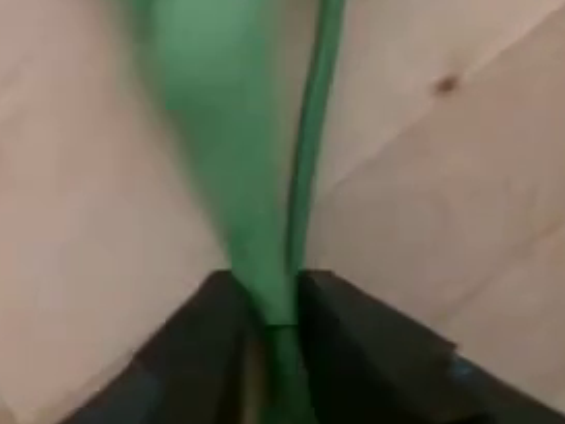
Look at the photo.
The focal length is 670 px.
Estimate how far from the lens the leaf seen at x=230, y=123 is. 118 millimetres
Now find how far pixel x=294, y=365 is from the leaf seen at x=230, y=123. 43 millimetres
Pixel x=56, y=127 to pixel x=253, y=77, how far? 38 millimetres
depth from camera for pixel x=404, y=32 127 millimetres
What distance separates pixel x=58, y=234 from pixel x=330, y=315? 56 millimetres
